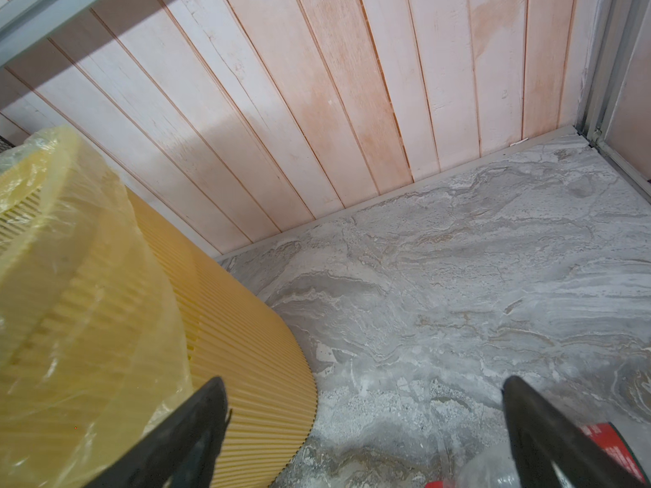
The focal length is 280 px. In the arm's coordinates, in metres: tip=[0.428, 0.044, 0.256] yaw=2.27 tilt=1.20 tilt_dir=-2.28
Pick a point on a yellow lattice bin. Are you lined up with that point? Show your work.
Yellow lattice bin: at (85, 374)
Spot straight below the gripper: (463, 454)
Error right in the picture: about -0.135 m
Error up in the picture: about 0.014 m
Picture right, in the arm's axes = (cos(yaw), sin(yaw)) = (cos(2.27), sin(2.27)) = (-0.644, 0.765)
Picture up, in the arm's axes = (-sin(yaw), cos(yaw)) = (-0.765, -0.644)
Move = error right * picture right + error up * picture up = -0.135 * (-0.644, 0.765) + 0.014 * (-0.765, -0.644) = (0.076, -0.112) m
New position = tip + move = (0.428, 0.044) + (0.076, -0.112) = (0.504, -0.068) m
Distance to move = sqrt(0.076^2 + (-0.112)^2) = 0.135 m
Lined up (within 0.02 m)? 0.135 >= 0.02, so no
